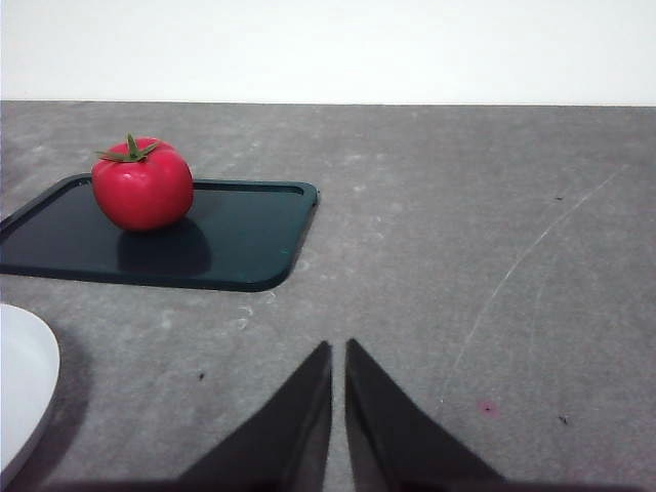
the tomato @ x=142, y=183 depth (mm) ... 356
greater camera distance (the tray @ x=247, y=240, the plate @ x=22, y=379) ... tray
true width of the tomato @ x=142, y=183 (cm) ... 8
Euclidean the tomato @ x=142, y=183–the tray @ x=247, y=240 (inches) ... 4
